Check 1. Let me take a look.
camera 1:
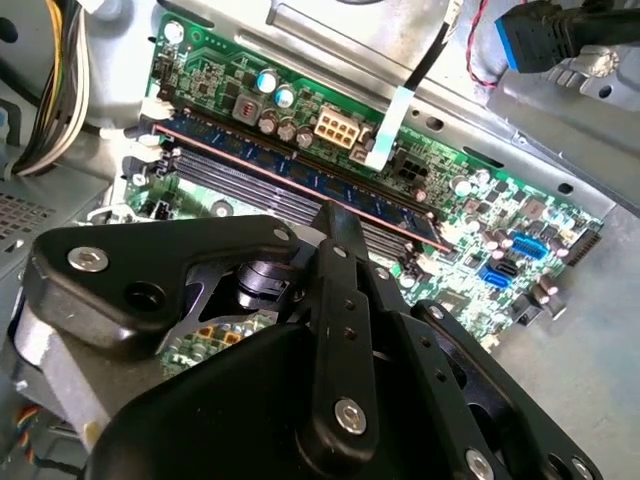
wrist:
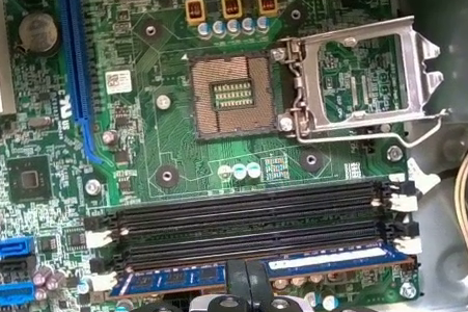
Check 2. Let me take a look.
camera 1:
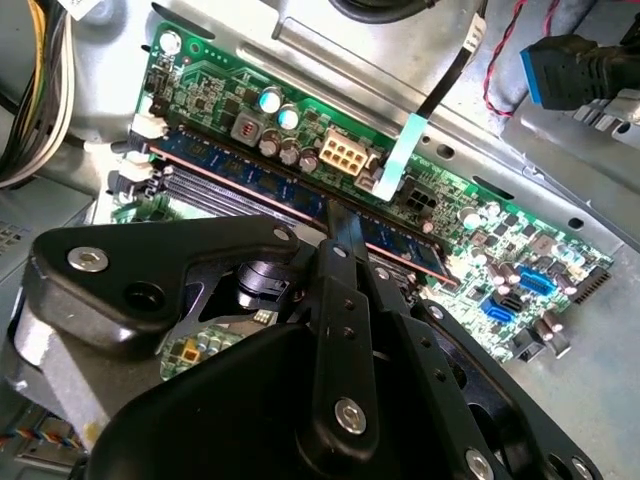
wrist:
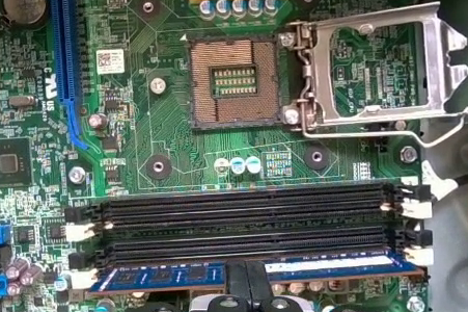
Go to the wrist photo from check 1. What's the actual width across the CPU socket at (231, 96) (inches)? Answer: 1.5 in
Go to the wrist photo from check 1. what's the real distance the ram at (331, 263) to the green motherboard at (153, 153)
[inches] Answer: 4.0 in
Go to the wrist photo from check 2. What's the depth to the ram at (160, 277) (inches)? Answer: 7.0 in
